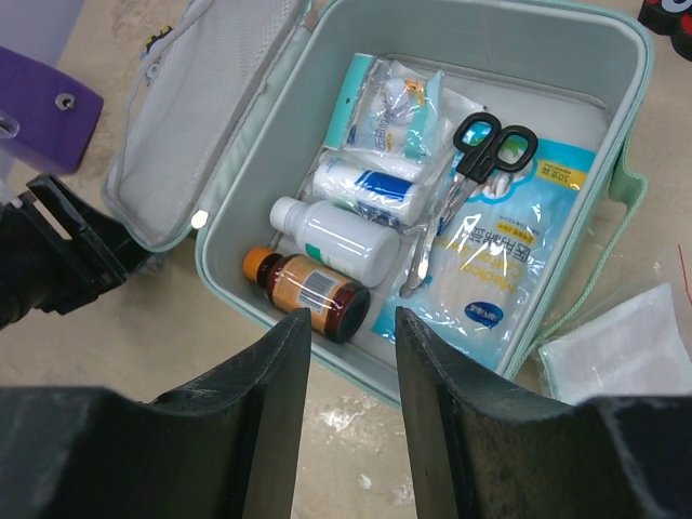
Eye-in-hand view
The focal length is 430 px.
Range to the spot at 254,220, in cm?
Around 33.0 centimeters
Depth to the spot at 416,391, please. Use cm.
Around 9.7 centimeters
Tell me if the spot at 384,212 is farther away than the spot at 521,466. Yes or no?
Yes
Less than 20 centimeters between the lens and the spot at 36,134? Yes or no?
No
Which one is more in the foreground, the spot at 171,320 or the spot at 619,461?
The spot at 619,461
